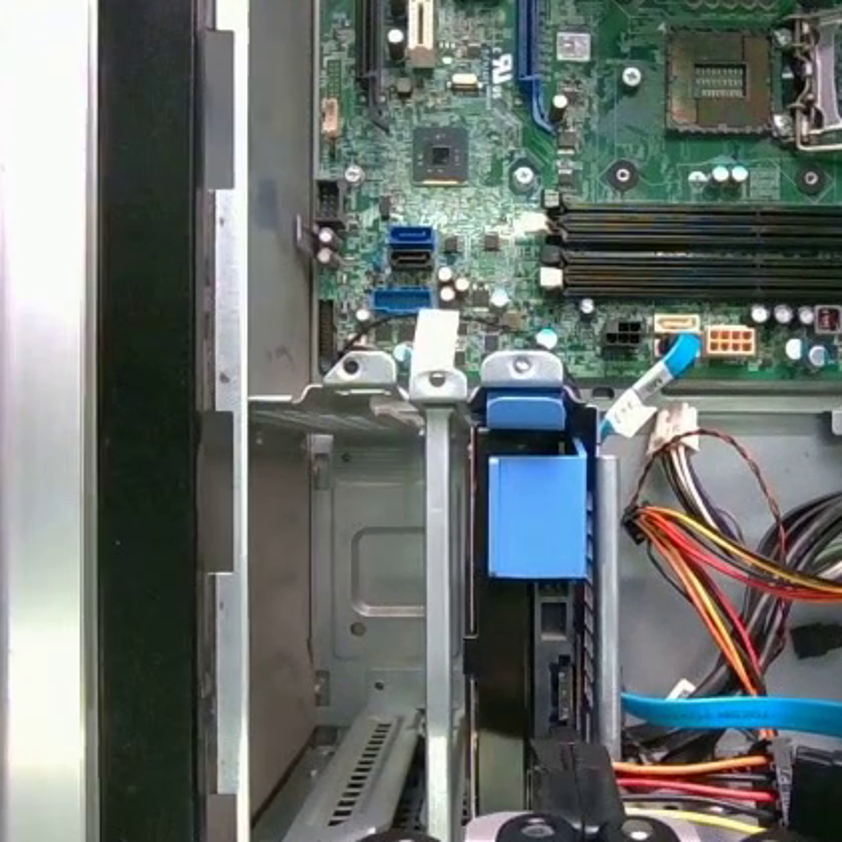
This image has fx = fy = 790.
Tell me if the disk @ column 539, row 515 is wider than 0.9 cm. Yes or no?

yes

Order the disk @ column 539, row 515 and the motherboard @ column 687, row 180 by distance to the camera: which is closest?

the disk

